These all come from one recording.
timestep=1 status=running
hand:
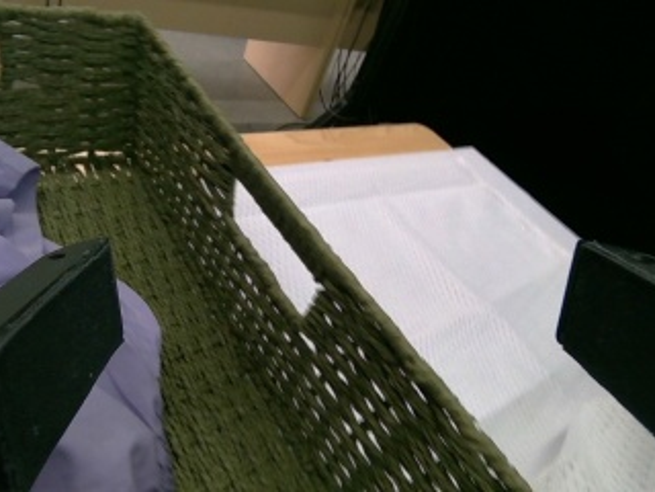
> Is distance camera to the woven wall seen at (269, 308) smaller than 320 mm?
yes
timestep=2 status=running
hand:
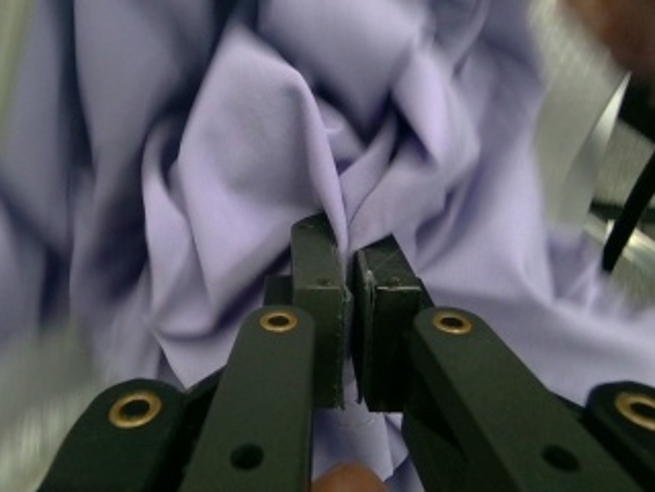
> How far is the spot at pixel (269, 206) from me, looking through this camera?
approximately 101 mm
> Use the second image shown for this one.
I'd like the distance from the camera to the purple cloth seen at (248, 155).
approximately 98 mm
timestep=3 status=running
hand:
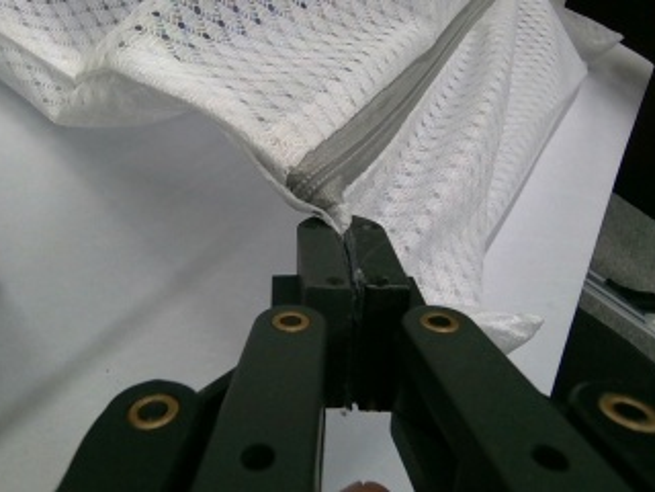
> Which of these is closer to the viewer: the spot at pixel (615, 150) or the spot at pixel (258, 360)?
the spot at pixel (258, 360)
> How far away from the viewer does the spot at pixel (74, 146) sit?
approximately 155 mm
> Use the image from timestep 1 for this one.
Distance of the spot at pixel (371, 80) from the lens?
approximately 1547 mm
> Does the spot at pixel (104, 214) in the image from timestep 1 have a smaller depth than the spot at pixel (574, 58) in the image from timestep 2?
no
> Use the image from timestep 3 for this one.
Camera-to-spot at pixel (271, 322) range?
approximately 75 mm
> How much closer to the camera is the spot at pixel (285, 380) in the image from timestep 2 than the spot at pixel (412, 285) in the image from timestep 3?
28 mm
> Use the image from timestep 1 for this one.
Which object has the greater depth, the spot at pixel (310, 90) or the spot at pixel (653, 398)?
the spot at pixel (310, 90)
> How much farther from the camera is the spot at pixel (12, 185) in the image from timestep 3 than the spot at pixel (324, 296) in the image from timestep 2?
58 mm
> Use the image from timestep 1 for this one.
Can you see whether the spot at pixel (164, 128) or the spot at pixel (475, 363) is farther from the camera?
the spot at pixel (475, 363)
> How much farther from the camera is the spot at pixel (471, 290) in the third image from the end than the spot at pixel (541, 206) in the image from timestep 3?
185 mm
